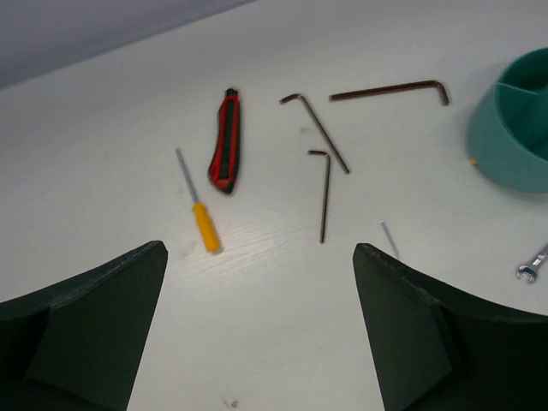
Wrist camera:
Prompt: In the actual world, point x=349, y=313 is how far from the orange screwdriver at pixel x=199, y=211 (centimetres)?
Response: 22.5 cm

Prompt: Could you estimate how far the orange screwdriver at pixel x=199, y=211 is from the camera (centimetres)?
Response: 43.7 cm

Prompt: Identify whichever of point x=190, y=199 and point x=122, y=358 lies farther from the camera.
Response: Point x=190, y=199

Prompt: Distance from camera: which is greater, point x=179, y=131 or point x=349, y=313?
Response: Point x=179, y=131

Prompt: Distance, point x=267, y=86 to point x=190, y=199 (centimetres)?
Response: 20.3 cm

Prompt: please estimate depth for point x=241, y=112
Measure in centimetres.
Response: 48.9 cm

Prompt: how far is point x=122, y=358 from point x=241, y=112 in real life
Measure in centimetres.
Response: 42.6 cm

